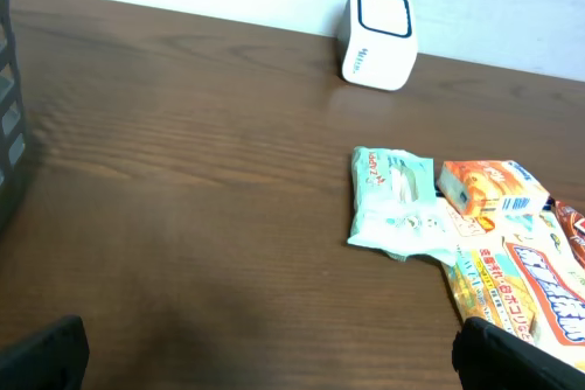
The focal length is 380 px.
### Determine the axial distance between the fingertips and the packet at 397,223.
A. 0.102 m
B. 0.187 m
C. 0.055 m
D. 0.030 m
B. 0.187 m

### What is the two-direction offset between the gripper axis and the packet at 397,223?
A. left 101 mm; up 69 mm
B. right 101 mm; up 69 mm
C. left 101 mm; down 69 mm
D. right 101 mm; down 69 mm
D. right 101 mm; down 69 mm

